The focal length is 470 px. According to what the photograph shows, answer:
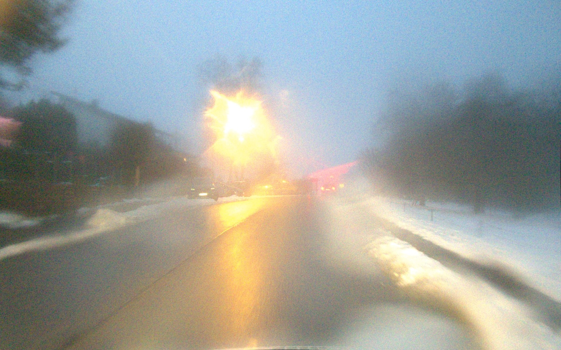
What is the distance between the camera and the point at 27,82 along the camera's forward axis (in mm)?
16663

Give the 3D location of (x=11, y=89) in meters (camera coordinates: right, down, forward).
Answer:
(-9.53, -2.74, 16.44)

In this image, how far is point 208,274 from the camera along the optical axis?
24.1 ft

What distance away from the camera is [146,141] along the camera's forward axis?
89.0 feet

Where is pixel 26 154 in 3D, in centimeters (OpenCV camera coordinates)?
(-793, -52, 1446)

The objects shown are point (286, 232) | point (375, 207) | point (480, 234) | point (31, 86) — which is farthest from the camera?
point (375, 207)

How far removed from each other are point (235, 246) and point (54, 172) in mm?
10154

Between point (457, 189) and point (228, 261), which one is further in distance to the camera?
point (457, 189)

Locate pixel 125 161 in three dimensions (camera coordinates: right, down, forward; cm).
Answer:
(-925, -60, 2737)

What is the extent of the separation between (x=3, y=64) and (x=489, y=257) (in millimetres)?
16625

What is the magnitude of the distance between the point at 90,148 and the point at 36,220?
18.4 metres

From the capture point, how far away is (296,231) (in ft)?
43.3

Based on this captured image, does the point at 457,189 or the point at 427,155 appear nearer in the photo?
the point at 457,189

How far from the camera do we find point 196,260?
842 centimetres

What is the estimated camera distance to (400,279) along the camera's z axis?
6.99 metres

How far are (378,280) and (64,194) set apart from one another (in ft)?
43.2

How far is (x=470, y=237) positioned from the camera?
10493 mm

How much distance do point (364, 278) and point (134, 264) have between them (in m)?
3.85

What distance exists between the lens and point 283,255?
29.8 feet

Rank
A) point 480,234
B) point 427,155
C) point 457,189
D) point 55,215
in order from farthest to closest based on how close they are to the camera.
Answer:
point 427,155 > point 457,189 > point 55,215 > point 480,234

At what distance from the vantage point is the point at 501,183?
29324 mm

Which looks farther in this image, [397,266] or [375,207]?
[375,207]

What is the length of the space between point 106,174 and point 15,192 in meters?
9.07
